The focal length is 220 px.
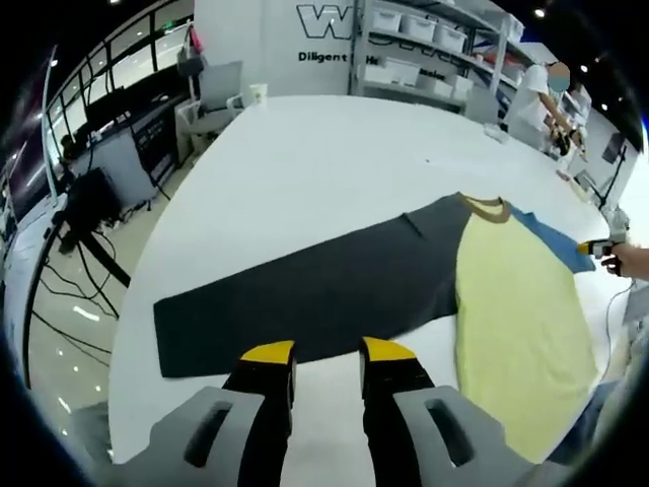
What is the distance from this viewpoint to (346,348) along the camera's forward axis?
0.171m

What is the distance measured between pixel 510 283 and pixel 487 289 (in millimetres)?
54

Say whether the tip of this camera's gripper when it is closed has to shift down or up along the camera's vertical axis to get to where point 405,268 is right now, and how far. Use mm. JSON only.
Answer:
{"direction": "up", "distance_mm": 23}

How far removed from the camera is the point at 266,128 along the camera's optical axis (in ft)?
1.573

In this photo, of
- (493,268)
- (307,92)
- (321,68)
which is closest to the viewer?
(493,268)

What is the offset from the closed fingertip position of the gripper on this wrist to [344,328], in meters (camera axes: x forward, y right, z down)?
(0.059, 0.016, 0.026)

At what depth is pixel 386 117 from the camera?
0.586 meters

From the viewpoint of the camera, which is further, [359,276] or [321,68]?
[321,68]

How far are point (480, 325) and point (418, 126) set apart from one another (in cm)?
60.4

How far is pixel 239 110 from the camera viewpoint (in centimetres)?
149.1

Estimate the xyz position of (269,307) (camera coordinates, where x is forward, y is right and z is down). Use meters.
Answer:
(0.192, -0.056, 0.061)

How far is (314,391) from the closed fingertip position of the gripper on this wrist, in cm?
7.5

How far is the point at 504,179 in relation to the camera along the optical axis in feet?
1.339

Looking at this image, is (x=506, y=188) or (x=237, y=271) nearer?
(x=237, y=271)

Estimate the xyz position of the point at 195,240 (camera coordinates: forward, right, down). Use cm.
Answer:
(24.0, -17.2, -0.3)

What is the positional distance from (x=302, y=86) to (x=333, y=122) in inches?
82.10

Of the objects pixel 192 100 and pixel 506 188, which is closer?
pixel 506 188

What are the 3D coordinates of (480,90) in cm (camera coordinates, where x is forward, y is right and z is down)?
(145.8, 165.6, -166.3)

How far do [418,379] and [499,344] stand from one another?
192mm

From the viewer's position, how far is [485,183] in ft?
1.224

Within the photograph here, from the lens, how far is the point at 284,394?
0.061 metres

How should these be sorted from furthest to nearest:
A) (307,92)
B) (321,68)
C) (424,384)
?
(307,92) > (321,68) > (424,384)

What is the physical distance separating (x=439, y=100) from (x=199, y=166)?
266.8 centimetres

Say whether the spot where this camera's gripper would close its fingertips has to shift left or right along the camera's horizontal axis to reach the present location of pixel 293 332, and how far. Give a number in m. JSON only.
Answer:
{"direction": "left", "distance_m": 0.029}

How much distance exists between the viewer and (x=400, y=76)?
1606mm

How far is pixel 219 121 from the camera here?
145.3 cm

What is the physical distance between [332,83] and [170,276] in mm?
2574
